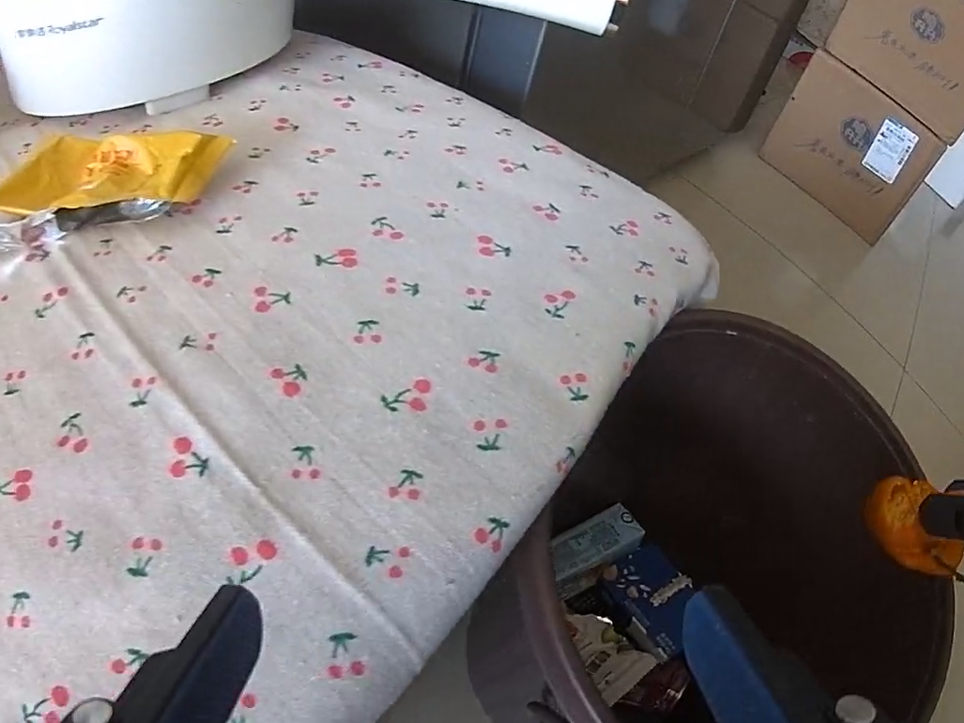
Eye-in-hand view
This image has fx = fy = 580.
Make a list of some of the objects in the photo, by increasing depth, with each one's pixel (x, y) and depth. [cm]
- light blue box: [576, 554]; 42.6 cm
- dark blue box: [647, 584]; 44.9 cm
- brown cardboard box: [858, 152]; 87.2 cm

